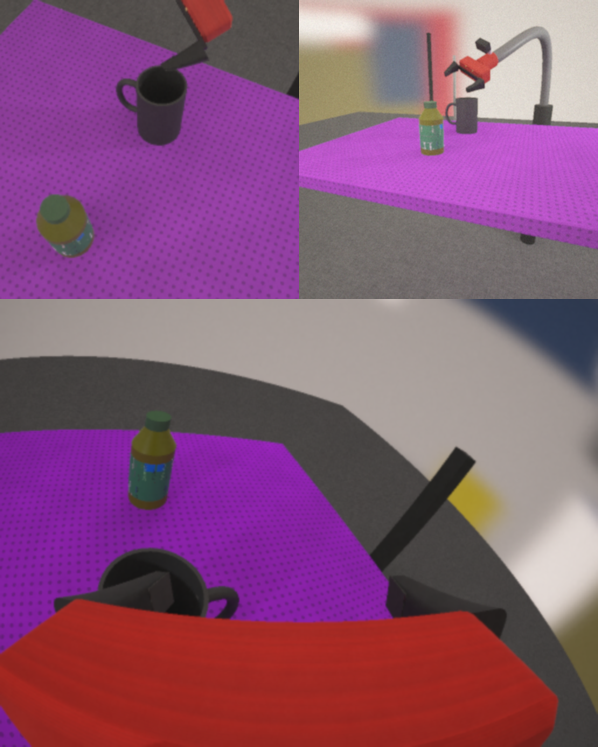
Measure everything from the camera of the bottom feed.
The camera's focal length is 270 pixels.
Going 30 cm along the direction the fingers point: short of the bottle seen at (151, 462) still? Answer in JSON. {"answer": false}
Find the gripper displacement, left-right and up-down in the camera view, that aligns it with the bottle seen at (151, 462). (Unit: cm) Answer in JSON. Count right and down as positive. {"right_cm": -15.6, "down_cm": -7.0}
